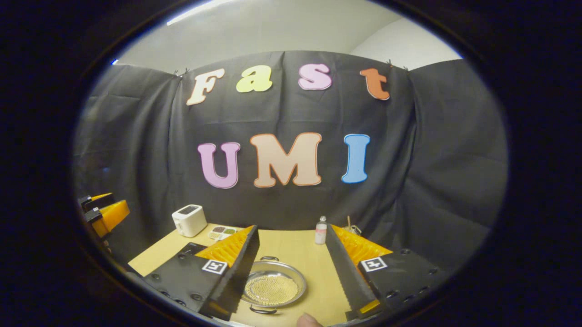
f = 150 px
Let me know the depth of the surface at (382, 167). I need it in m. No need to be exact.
0.75 metres, roughly.
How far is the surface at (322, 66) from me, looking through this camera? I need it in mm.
Maybe 686 millimetres.
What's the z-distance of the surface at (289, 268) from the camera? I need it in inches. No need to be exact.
17 inches from the camera.
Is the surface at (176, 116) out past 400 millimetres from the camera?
Yep
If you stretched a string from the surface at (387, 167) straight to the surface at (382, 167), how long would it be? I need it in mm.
Somewhere around 37 millimetres.
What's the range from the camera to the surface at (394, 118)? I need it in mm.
Depth: 712 millimetres.
